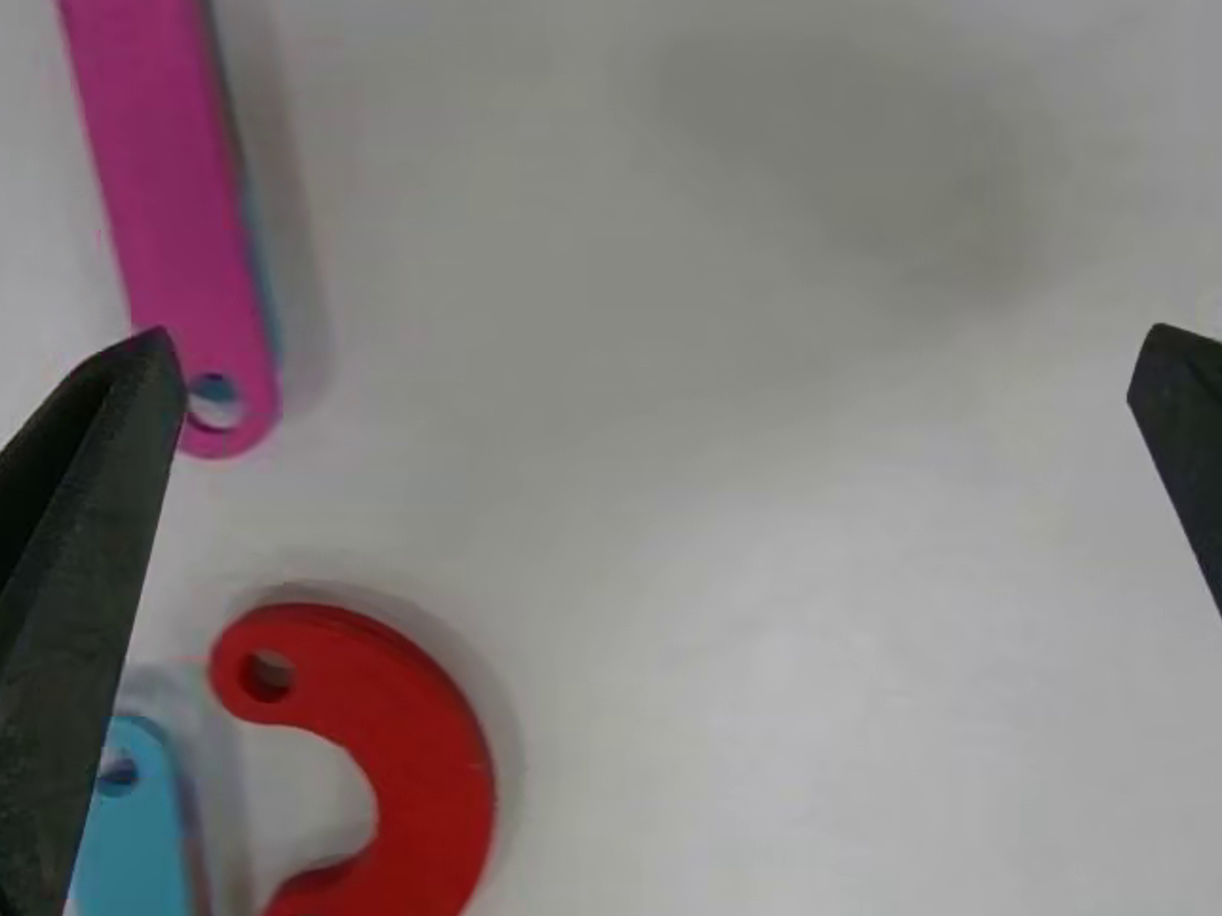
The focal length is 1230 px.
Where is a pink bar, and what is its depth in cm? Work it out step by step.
Pixel: (177, 253)
Opposite edges: (82, 107), (219, 76)
Size in pixels = √((219 − 82)² + (107 − 76)²) = 140 px
Physical size ≈ 2.1 cm
Distance from the camera = focal length × physical size ÷ size in pixels = 1230 × 2.1 ÷ 140 = 18.4 cm
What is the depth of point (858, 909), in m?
0.219
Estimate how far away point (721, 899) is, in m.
0.220
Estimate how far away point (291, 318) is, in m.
0.200
